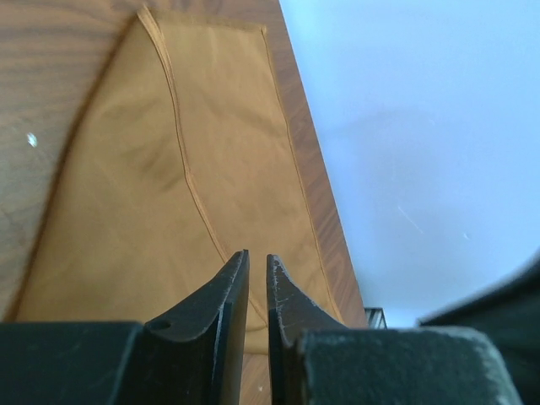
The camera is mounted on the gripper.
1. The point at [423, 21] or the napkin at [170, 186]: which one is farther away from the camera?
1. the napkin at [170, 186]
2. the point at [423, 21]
2. the point at [423, 21]
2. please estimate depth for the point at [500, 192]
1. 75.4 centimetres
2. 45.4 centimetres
2. 45.4 centimetres
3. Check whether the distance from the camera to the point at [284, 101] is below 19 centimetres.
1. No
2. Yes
1. No
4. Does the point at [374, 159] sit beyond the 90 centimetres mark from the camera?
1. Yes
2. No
2. No
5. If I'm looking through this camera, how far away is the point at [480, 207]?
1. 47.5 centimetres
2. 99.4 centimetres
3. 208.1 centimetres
1. 47.5 centimetres
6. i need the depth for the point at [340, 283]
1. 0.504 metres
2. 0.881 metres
1. 0.504 metres
